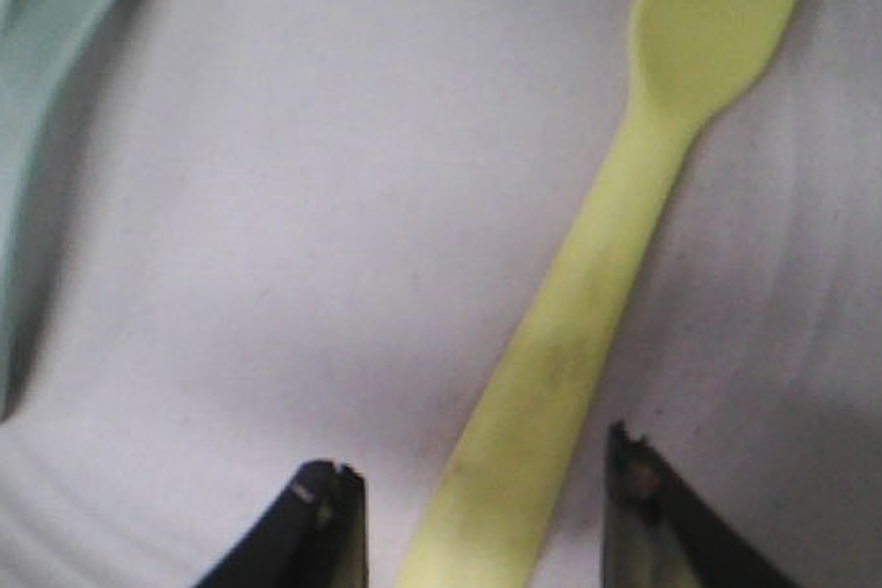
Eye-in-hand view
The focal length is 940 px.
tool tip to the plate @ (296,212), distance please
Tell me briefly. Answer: 3.3 inches from the fingertips.
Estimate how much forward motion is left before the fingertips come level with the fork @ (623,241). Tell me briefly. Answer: Looks like 2.3 inches.
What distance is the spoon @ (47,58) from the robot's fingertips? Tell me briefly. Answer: Approximately 4.4 inches.
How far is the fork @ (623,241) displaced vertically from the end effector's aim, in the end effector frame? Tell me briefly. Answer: 0.7 inches up in the wrist view.
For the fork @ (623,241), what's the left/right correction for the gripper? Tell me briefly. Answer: Should be 1.0 inches to the right.
